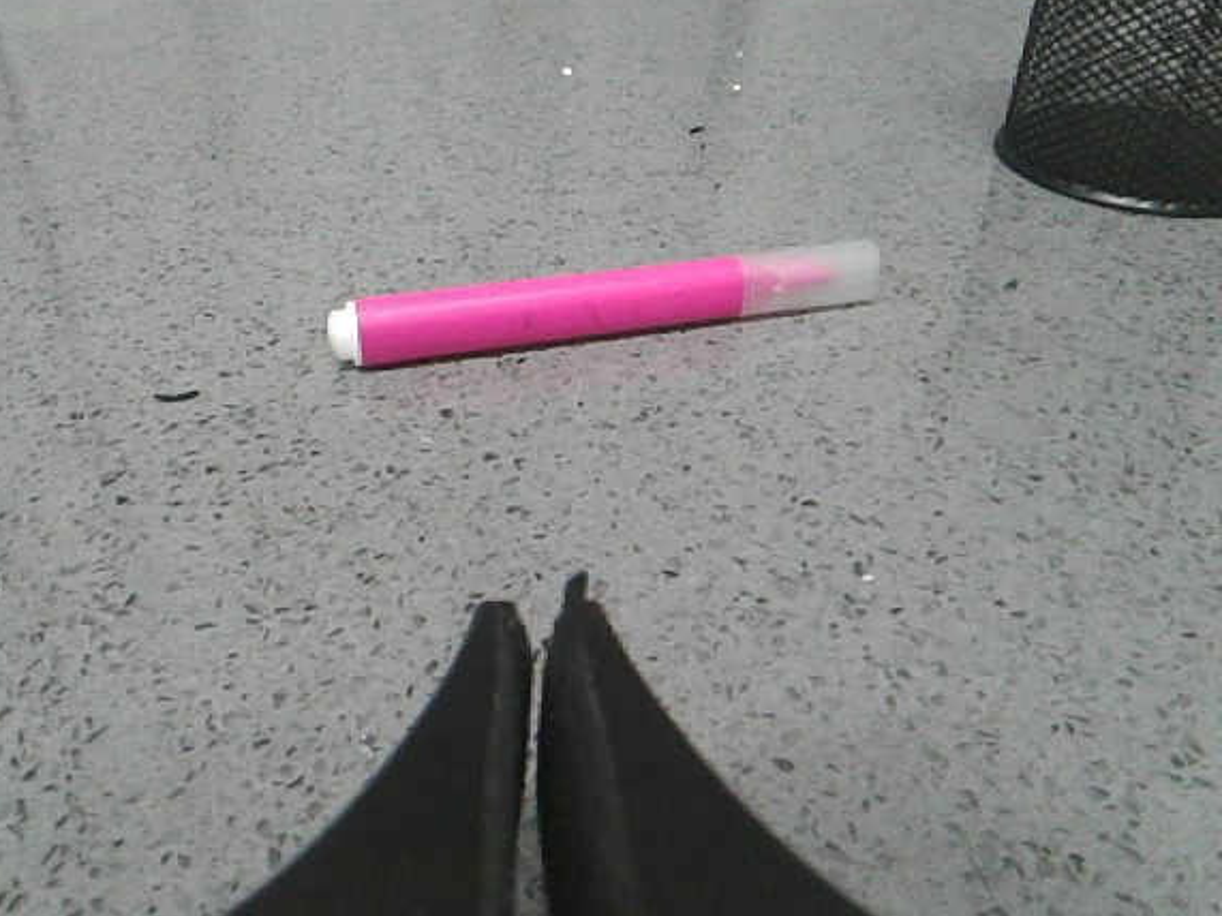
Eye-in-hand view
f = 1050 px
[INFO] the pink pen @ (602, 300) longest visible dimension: 0.136 m
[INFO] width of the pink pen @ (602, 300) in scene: 0.016 m
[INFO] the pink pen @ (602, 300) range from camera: 0.244 m
